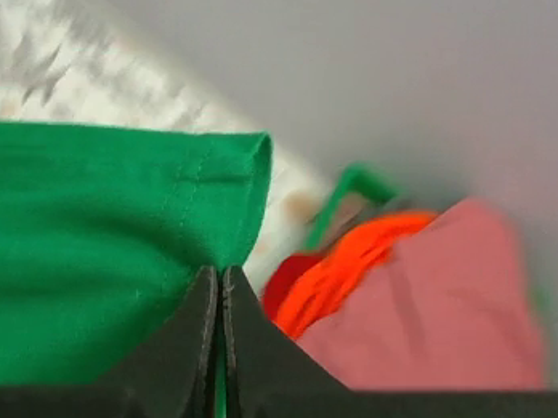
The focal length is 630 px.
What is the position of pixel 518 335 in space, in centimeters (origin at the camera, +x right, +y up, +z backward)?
(20.2, -10.7, -55.2)

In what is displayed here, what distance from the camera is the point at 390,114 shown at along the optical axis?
2.040ft

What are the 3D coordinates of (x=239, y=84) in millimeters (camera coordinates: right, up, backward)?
(-43, 136, -683)

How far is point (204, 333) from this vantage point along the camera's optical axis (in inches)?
3.95

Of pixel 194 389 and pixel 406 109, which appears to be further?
pixel 406 109

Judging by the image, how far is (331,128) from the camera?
668 millimetres

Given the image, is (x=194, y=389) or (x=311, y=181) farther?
(x=311, y=181)

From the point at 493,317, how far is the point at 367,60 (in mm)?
254

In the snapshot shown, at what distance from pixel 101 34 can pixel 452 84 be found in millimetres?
360

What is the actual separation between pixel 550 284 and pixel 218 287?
624 mm

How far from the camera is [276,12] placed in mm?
601

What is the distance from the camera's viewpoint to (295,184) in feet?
2.215

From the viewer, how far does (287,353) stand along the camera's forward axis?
0.093m

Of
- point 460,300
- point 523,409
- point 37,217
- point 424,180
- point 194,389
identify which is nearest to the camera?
point 523,409

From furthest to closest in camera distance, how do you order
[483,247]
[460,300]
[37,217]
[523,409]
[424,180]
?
[424,180] → [483,247] → [460,300] → [37,217] → [523,409]

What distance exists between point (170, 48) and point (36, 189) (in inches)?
20.39

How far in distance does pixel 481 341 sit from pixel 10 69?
0.496m

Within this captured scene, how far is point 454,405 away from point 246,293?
0.300 feet

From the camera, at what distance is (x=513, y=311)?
561mm

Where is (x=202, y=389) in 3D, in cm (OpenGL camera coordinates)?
(-1.0, -2.2, -7.8)

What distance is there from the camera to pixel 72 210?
0.637 feet

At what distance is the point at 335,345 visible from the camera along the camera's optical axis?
0.498m

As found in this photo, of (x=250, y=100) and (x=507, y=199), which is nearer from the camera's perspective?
(x=507, y=199)
